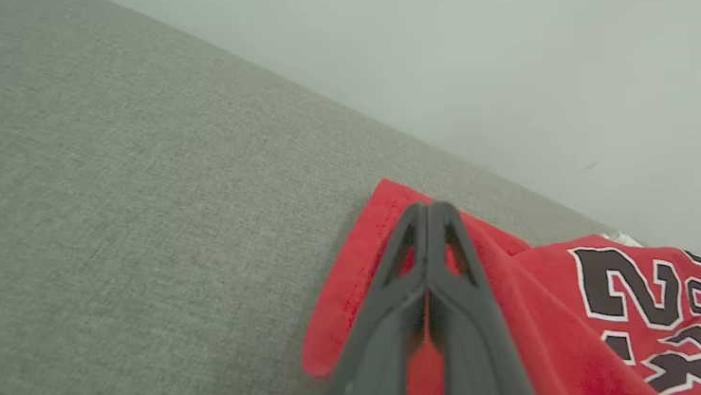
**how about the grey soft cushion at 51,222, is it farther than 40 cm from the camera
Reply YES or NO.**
NO

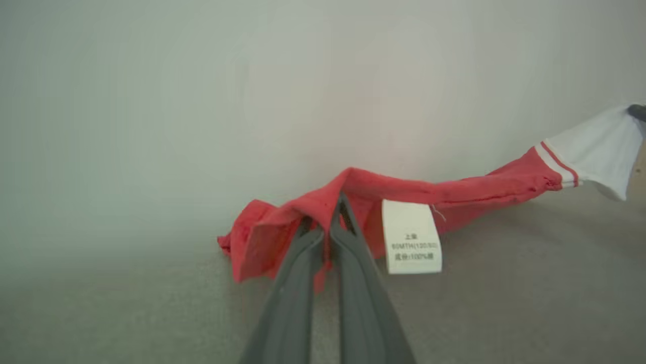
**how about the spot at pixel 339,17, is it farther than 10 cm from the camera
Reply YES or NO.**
YES

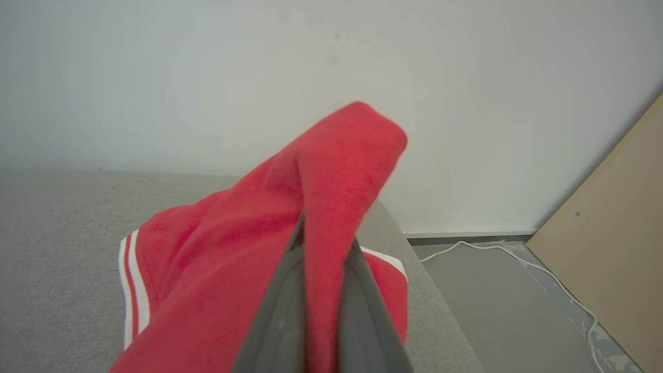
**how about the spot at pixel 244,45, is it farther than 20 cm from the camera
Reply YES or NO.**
YES

